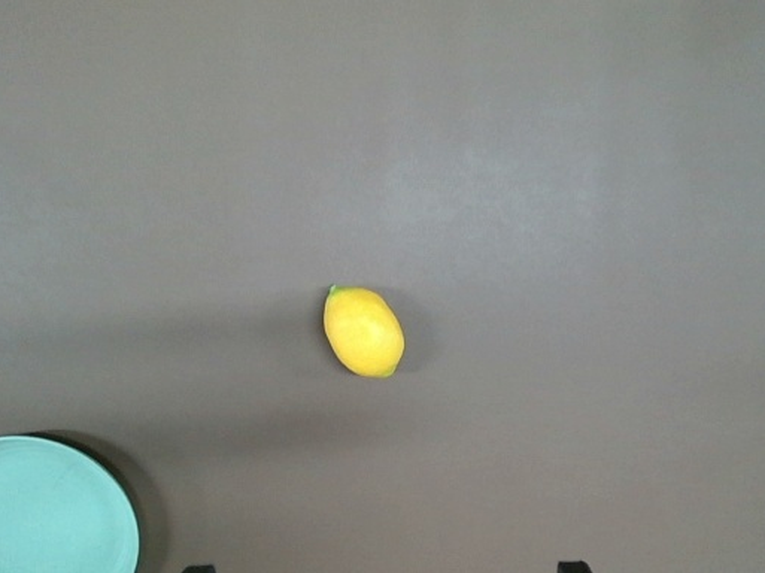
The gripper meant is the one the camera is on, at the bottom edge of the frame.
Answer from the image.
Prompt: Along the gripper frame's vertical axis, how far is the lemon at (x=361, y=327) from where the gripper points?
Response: The gripper should go 49 mm up.

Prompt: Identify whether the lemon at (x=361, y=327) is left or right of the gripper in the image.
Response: Pretty sure it's left.

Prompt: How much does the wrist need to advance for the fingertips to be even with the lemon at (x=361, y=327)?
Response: Looks like 334 mm.

